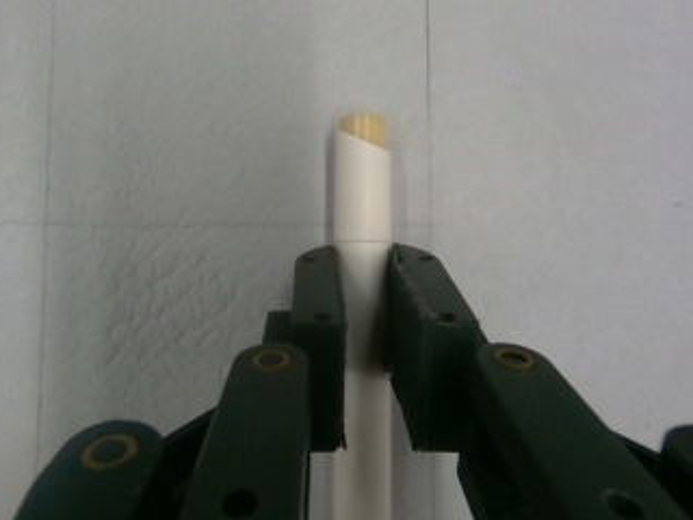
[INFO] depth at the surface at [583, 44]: 11.8 cm
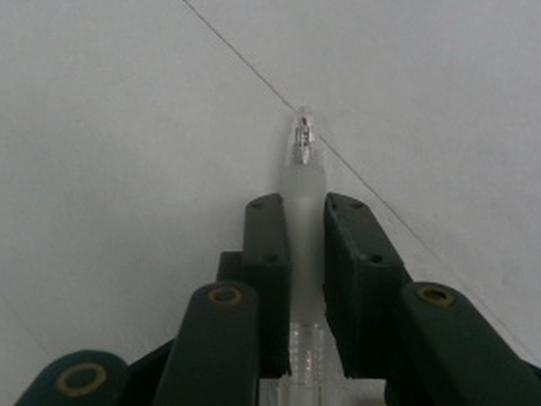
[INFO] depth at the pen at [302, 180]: 9.7 cm
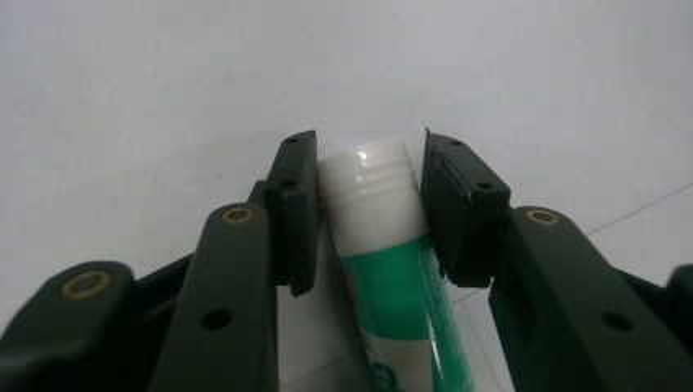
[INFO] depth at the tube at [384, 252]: 7.7 cm
